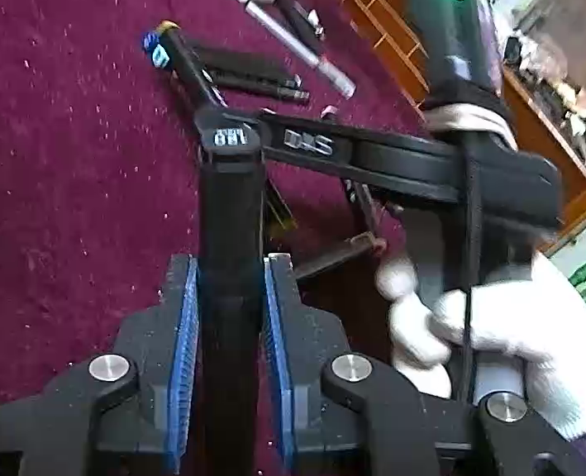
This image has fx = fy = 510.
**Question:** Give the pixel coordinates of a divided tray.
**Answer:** I can't tell, because I don't see any divided tray.

**Question:** Tell me the distance between the camera and the black marker located at (229,208).
**Answer:** Its depth is about 10.4 cm.

